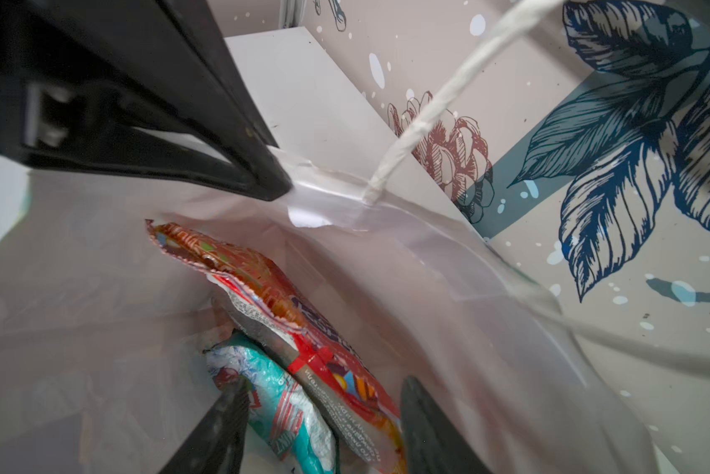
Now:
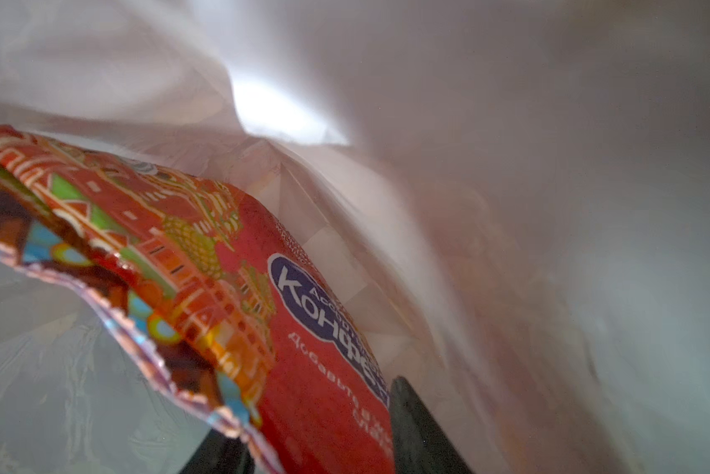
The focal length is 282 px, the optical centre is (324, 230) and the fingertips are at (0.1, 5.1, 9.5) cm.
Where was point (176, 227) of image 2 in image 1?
[251, 263]
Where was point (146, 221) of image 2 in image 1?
[239, 260]
